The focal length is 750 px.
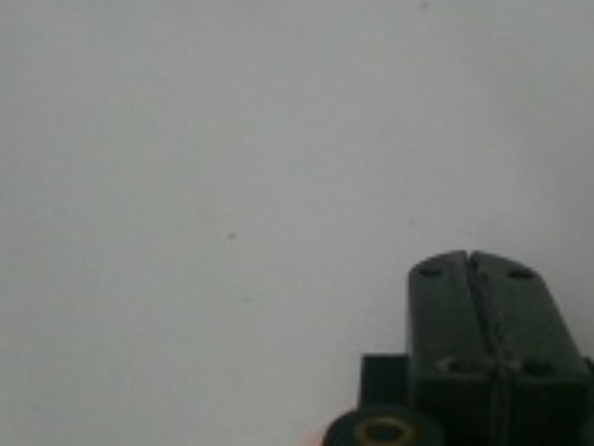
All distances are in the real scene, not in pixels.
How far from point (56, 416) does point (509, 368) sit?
9.6cm

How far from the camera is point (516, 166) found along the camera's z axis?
13.5cm

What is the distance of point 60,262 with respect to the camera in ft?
0.498

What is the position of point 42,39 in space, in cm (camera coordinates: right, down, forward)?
(-5.5, -4.0, 17.5)

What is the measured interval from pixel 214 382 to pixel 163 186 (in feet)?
0.136

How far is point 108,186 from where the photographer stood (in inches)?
6.14

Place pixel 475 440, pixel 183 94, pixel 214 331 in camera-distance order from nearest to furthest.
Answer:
pixel 475 440, pixel 214 331, pixel 183 94

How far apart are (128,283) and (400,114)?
0.061 meters

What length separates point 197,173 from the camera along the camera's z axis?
152mm

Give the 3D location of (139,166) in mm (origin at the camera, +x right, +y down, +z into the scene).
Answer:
(-31, -11, 156)

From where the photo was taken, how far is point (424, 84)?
0.147 m

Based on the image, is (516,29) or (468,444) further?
(516,29)

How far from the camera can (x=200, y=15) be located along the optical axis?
0.167 meters

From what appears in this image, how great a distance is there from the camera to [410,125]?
0.144m

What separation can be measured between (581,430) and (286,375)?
0.236 feet

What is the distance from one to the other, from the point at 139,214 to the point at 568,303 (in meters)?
0.083

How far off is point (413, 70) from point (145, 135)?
56 mm

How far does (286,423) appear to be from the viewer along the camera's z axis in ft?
0.419

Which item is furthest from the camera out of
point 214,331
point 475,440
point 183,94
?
point 183,94

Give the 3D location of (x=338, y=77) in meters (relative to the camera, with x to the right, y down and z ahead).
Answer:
(0.009, -0.029, 0.152)

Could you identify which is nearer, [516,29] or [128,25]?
[516,29]

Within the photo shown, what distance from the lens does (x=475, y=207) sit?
0.134m
